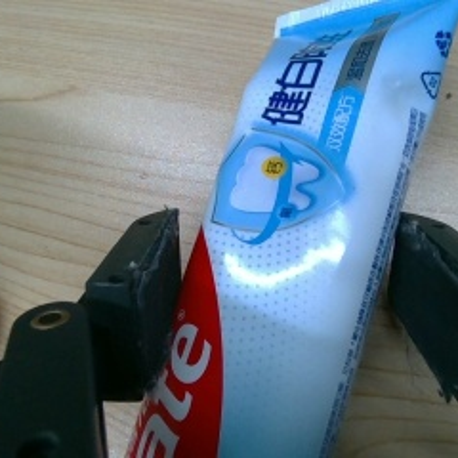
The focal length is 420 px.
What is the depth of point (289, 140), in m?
0.096
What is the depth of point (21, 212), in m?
0.130
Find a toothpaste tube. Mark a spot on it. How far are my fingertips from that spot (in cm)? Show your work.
Where the fingertips would meet: at (285, 253), depth ≈ 11.2 cm
Toothpaste tube: at (247, 399), depth ≈ 7.7 cm
Forward = object depth - fingertip depth = 7.7 - 11.2 = -3.5 cm
Right of the fingertips ≈ -1.0 cm
Down from the fingertips ≈ 2.5 cm
Total distance = √(forward² + right² + down²) = √((-3.5)² + (-1.0)² + 2.5²) = 4.4 cm
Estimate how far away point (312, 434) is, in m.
0.078
